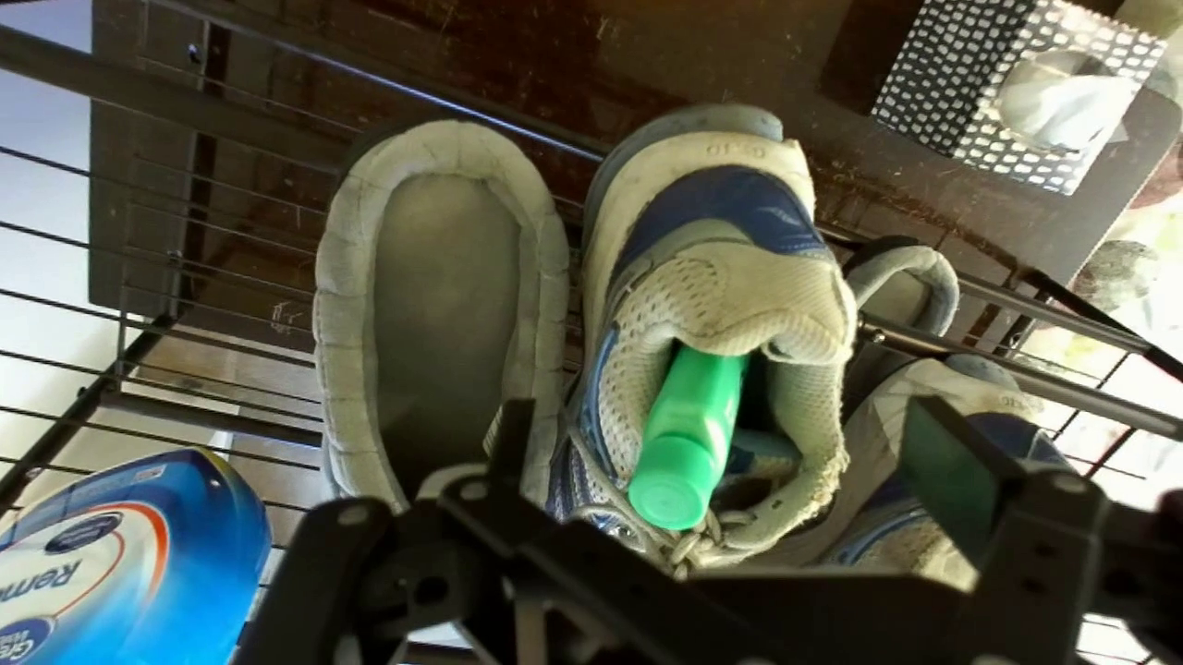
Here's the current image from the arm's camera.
Which object lies further away from the lens, the grey slipper or the green bottle? Return JSON. Answer: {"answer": "grey slipper"}
How wide is the grey slipper, so I know how far to open the claw? (in m) Return JSON. Answer: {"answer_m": 0.087}
What's the range from the camera to the shoe? (in m) Return JSON. Answer: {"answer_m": 0.205}
